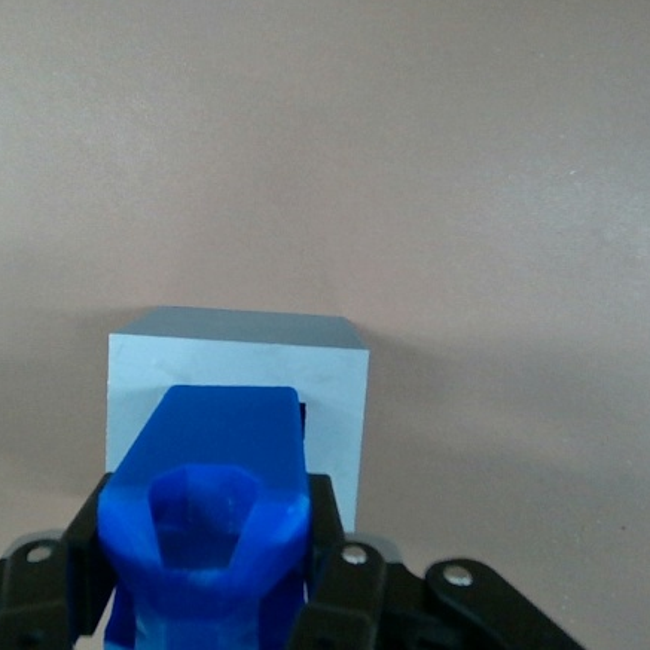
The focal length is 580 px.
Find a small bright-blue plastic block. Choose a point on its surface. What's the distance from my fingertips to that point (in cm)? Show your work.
Where the fingertips would meet: at (223, 490), depth ≈ 15.5 cm
Small bright-blue plastic block: at (204, 502), depth ≈ 13.7 cm
Ahead = object depth − fingertip depth = 13.7 − 15.5 = -1.8 cm
Right of the fingertips ≈ -0.3 cm
Down from the fingertips ≈ -0.4 cm
Straight-line distance = √(ahead² + right² + down²) = √((-1.8)² + (-0.3)² + (-0.4)²) = 1.9 cm
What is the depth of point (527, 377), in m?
0.276
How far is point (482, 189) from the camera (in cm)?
26.7
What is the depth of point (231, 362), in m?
0.200
